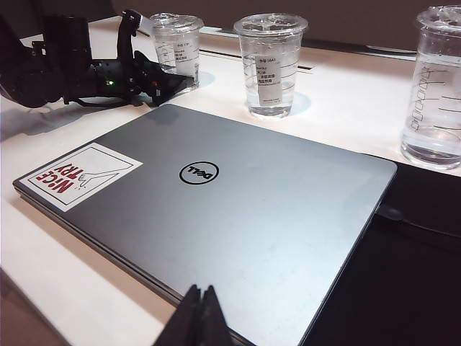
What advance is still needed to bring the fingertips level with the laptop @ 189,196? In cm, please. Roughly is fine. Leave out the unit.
18

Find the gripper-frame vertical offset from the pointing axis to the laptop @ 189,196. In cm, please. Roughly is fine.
down: 9

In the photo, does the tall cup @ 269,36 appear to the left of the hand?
No

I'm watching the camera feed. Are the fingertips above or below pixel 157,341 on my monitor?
Above

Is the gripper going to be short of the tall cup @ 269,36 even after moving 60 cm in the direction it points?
No

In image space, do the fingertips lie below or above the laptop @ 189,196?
Below

